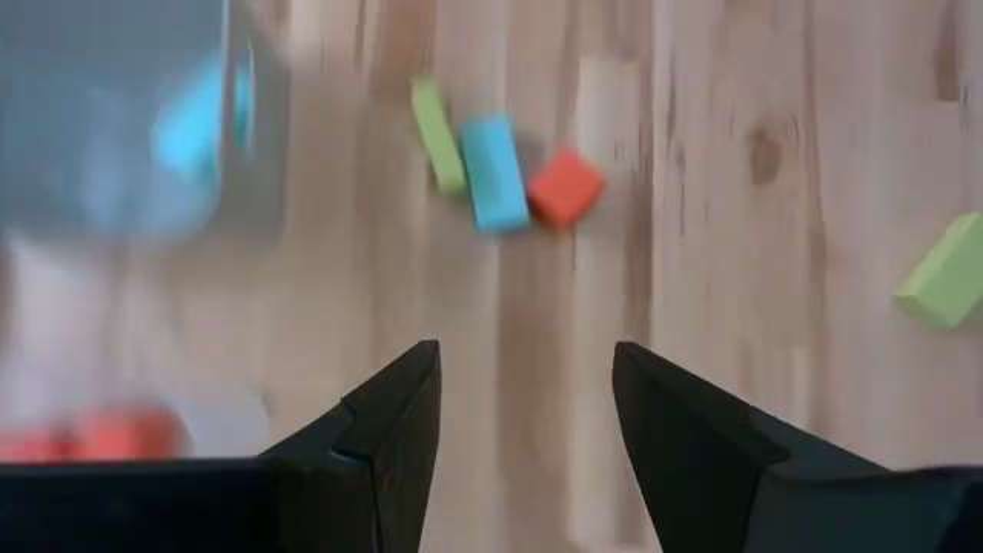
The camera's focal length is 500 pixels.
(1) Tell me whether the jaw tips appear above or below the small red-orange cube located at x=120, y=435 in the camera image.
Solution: above
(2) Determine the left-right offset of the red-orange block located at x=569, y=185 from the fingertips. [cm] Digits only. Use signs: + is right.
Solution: 2.8
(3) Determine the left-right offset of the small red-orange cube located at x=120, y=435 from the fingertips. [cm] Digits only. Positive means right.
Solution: -20.3
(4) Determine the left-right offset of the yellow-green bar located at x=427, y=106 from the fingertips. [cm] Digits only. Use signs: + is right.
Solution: -4.7
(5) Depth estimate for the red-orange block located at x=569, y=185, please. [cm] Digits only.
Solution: 26.2
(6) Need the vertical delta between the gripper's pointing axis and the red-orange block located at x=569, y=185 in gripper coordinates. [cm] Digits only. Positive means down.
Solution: -1.3
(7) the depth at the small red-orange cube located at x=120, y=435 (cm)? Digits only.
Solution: 25.2
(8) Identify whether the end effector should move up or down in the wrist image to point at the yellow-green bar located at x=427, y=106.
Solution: up
